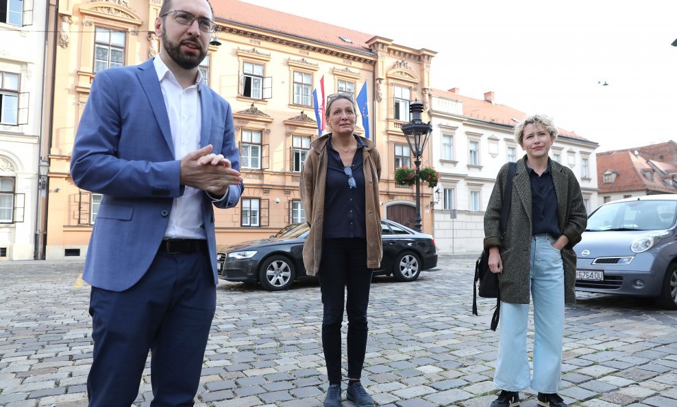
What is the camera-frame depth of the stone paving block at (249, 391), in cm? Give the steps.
Opposite edges: (234, 392), (264, 389)
Physical span across the line of sight ≈ 20.8 cm
Span in pixels = √((264 − 234)² + (392 − 389)²) = 30 px
Focal length ≈ 470 px
Depth = focal length × physical span / span in pixels = 470 × 20.8 / 30 = 325.9 cm
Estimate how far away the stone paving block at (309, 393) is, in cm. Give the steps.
Opposite edges: (291, 393), (324, 388)
Physical span across the line of sight ≈ 23.0 cm
Span in pixels = √((324 − 291)² + (393 − 388)²) = 33 px
Depth = focal length × physical span / span in pixels = 470 × 23.0 / 33 = 327.6 cm
